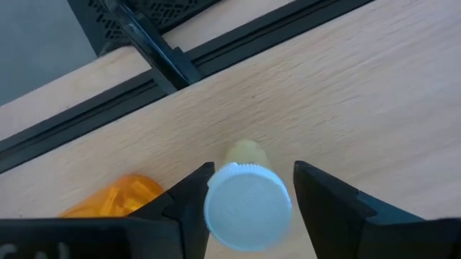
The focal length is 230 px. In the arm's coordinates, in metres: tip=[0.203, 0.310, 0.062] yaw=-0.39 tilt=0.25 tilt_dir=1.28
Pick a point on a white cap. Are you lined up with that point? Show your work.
White cap: at (248, 208)
Spot straight below the gripper: (254, 172)
Gap right in the picture ~ -0.004 m
Gap up in the picture ~ 0.000 m
Picture right, in the arm's axes = (cos(yaw), sin(yaw)) = (cos(-0.39), sin(-0.39)) = (0.925, -0.380)
Picture up, in the arm's axes = (-sin(yaw), cos(yaw)) = (0.380, 0.925)
Move = gap right * picture right + gap up * picture up = -0.004 * (0.925, -0.380) + 0.000 * (0.380, 0.925) = (-0.004, 0.002) m
New position = tip + move = (0.203, 0.310) + (-0.004, 0.002) = (0.199, 0.312) m
Distance to move = sqrt((-0.004)**2 + 0.002**2) = 0.004 m
Lined up (within 0.02 m)? 0.004 < 0.02, so yes
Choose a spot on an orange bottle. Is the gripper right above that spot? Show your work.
Orange bottle: at (114, 198)
Spot straight below the gripper: (254, 172)
Gap right in the picture ~ -0.076 m
Gap up in the picture ~ -0.019 m
Picture right, in the arm's axes = (cos(yaw), sin(yaw)) = (cos(-0.39), sin(-0.39)) = (0.925, -0.380)
Picture up, in the arm's axes = (-sin(yaw), cos(yaw)) = (0.380, 0.925)
Move = gap right * picture right + gap up * picture up = -0.076 * (0.925, -0.380) + (-0.019) * (0.380, 0.925) = (-0.078, 0.011) m
New position = tip + move = (0.203, 0.310) + (-0.078, 0.011) = (0.125, 0.321) m
Distance to move = sqrt((-0.078)**2 + 0.011**2) = 0.079 m
Lined up (within 0.02 m)? 0.079 >= 0.02, so no
